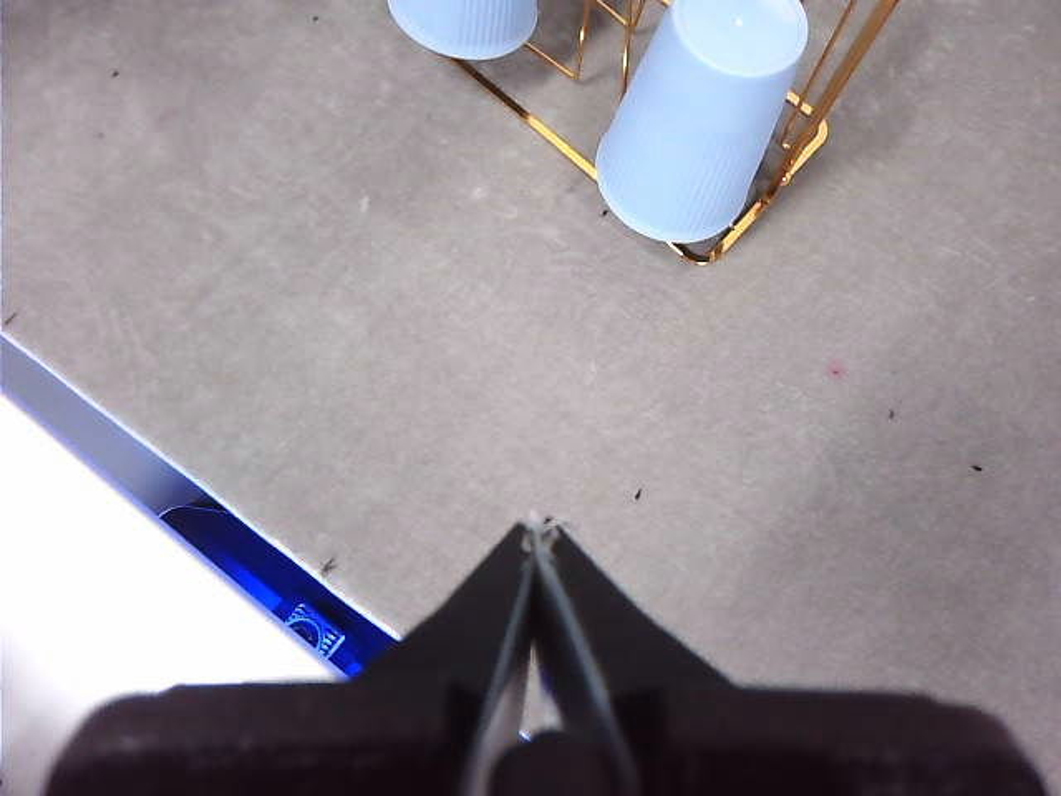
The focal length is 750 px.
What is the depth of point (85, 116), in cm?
43.2
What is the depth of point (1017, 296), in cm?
43.8
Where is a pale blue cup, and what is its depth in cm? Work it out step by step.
Position in the image: (687, 140)
Edge pixels: (630, 83), (769, 136)
Apparent size = sqrt((769 - 630)**2 + (136 - 83)**2) = 149 px
Real size ~ 6.7 cm
Depth = focal length * real size / apparent size = 750 * 6.7 / 149 = 33.7 cm
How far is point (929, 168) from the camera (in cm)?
45.7
